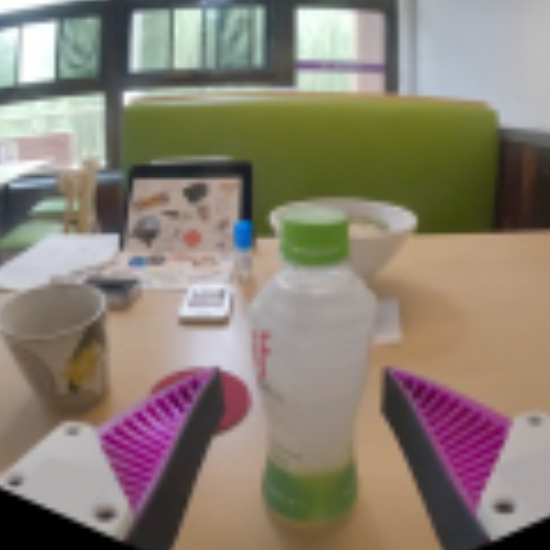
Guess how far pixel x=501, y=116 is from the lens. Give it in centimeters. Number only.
157.1
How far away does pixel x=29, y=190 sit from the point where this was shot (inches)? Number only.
105.5
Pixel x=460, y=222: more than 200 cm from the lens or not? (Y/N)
N.
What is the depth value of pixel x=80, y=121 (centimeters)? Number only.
284.8
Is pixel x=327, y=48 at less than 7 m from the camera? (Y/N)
Y.
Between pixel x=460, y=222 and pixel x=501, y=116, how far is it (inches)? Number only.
29.3
